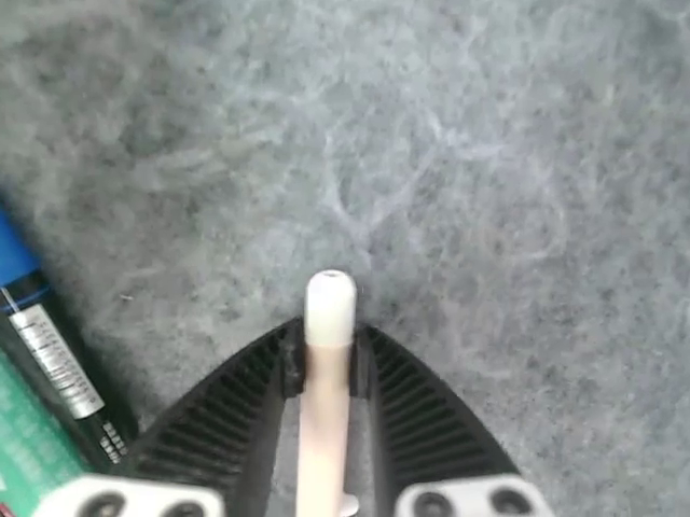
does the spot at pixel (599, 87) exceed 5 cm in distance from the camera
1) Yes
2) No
1

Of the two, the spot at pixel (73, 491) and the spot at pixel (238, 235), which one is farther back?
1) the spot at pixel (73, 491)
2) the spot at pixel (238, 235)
2

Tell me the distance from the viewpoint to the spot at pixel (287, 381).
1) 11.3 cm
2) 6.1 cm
1

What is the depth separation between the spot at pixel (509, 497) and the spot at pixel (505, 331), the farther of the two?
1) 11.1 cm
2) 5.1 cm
2

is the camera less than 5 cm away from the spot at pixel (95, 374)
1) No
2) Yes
1

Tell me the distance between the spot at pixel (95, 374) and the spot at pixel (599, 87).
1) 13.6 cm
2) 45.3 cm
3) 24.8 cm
1

